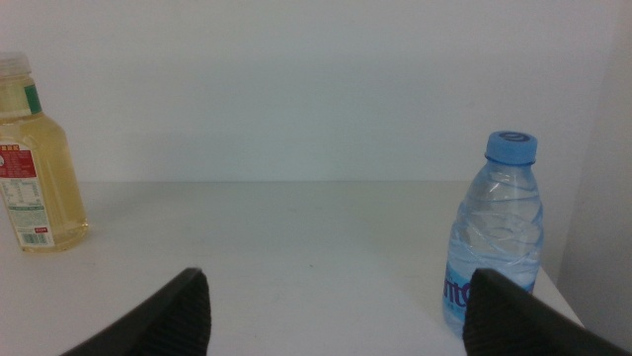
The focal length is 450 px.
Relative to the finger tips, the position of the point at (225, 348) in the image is lower.
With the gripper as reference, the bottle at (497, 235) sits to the right.
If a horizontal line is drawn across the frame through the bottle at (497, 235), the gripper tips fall below it.
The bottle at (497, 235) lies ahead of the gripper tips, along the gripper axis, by 7in.
